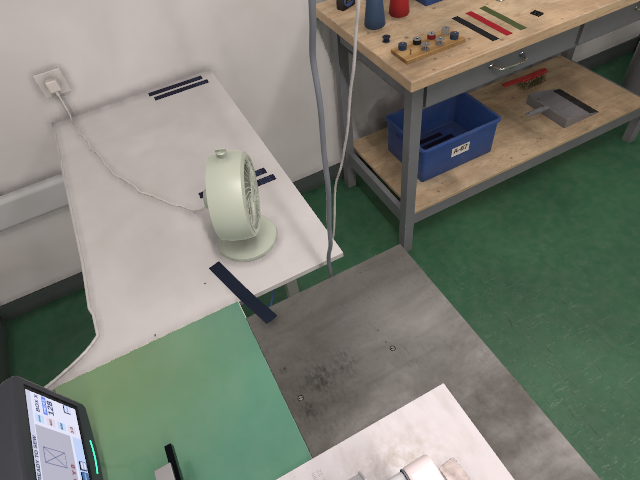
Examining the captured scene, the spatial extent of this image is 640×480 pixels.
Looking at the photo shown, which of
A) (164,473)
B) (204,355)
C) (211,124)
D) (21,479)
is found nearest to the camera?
(21,479)

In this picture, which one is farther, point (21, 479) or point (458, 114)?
point (458, 114)

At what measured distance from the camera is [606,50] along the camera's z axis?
9.180ft

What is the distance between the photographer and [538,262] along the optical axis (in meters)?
1.99

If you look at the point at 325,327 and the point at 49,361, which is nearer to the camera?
the point at 325,327

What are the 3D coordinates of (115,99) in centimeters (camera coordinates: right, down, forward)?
(-72.8, -50.0, 166.7)

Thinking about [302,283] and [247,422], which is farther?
[302,283]

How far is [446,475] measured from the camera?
773mm

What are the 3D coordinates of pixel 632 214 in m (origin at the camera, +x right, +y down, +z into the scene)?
(1.402, -0.114, 2.099)

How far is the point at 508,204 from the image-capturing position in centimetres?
221.3

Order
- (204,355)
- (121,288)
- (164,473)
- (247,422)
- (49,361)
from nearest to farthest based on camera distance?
(164,473) → (247,422) → (204,355) → (121,288) → (49,361)

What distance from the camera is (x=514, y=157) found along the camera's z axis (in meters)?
2.06

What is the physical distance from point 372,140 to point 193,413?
164.1 centimetres

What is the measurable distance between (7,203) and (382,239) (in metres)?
1.50

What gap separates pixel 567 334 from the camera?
176.5 centimetres

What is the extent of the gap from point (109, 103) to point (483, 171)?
1511 millimetres

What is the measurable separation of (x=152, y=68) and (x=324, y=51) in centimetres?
69.1

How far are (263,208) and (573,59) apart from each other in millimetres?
2398

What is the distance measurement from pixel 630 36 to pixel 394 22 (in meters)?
2.09

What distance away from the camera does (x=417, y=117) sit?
155.3cm

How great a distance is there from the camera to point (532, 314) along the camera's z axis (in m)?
1.83

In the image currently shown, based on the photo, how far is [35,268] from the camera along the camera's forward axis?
1976 millimetres

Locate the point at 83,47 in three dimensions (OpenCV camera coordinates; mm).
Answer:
(-764, -622, 1511)
